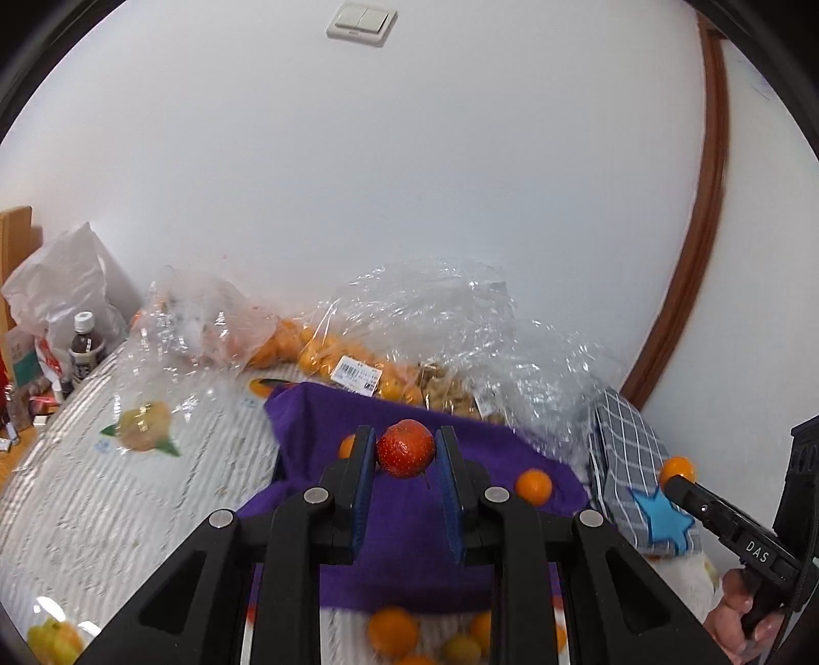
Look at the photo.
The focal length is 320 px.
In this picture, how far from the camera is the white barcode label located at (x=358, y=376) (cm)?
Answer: 39.2 cm.
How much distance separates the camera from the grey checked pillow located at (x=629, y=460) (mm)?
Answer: 393 mm.
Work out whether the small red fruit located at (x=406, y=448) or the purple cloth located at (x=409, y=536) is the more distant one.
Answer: The purple cloth.
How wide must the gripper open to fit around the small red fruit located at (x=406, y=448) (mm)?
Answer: 20 mm.
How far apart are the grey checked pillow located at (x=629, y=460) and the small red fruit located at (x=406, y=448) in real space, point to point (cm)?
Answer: 48.2 cm.
